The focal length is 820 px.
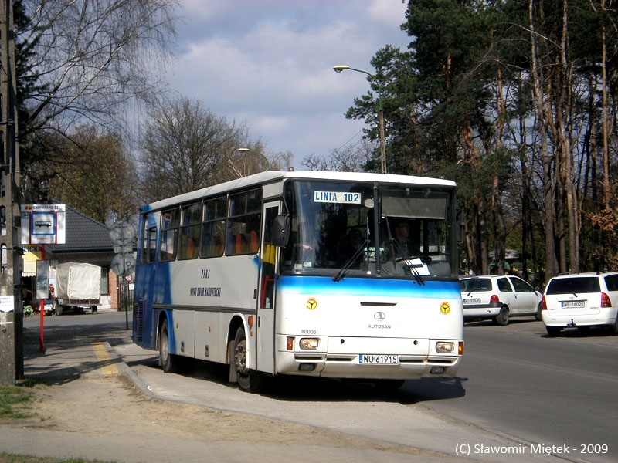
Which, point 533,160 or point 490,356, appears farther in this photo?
point 533,160

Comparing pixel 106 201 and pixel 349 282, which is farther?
pixel 106 201

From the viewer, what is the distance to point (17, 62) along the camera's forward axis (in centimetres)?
2042

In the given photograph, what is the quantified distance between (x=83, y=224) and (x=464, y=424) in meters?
51.8

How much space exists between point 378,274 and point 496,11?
111ft

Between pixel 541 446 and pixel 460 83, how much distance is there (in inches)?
1089

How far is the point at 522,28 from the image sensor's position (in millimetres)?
34500

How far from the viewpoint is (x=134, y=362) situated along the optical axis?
19406mm

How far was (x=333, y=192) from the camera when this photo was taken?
37.6 ft

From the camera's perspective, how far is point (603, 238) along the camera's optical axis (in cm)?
4306

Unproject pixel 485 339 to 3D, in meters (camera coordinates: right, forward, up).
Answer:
(5.15, 24.00, -3.14)

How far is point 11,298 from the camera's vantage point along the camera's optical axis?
39.8 feet

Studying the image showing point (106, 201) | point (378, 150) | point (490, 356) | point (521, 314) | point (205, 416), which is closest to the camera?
point (205, 416)

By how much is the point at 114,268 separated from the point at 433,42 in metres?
24.3

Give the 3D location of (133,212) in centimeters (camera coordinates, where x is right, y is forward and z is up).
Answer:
(-1489, 6975, 160)

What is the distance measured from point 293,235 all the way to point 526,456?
14.7 ft

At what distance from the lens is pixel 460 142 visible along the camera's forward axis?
47.5 meters

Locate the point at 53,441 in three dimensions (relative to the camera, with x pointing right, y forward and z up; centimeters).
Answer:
(-250, 805, -206)

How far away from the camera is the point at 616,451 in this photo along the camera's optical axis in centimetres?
838

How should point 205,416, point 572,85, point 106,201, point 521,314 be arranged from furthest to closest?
point 106,201 → point 572,85 → point 521,314 → point 205,416

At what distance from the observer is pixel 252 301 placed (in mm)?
12320

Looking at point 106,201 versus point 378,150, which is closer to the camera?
point 378,150

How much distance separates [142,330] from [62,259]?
136 ft
